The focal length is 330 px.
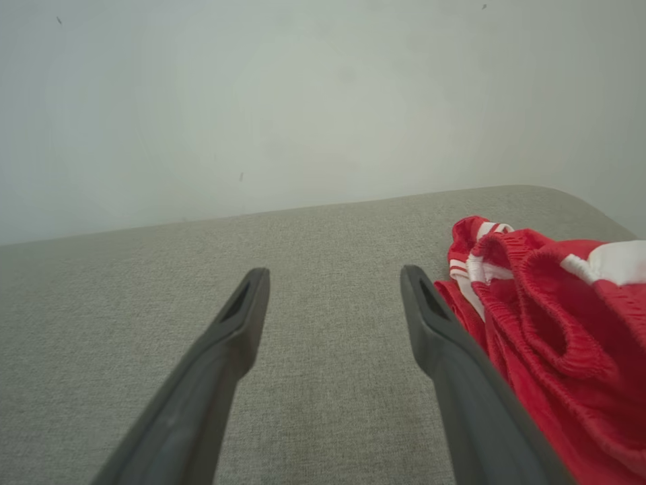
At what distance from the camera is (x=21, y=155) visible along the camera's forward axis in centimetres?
52.7

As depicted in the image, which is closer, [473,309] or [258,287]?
[258,287]

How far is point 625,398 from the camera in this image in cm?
11.9

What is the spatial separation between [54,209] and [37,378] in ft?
1.527

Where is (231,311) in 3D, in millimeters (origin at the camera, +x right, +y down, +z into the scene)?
(-24, 18, 89)

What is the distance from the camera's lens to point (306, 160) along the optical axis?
21.06 inches

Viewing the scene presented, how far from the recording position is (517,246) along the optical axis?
0.172 metres

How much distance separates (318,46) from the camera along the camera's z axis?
1.479ft

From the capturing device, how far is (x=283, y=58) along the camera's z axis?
0.460 metres

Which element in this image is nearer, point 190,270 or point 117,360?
point 117,360

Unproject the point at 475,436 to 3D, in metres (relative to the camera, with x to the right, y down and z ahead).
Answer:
(0.028, 0.036, 0.059)

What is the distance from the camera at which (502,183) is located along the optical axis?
54.9 cm

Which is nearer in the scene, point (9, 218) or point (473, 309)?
point (473, 309)

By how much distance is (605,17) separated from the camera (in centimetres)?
41.5

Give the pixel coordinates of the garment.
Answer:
[622, 350]

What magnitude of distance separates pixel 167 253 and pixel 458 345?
32.7cm

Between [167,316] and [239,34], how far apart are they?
0.384 meters

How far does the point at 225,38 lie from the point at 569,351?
50.9 cm
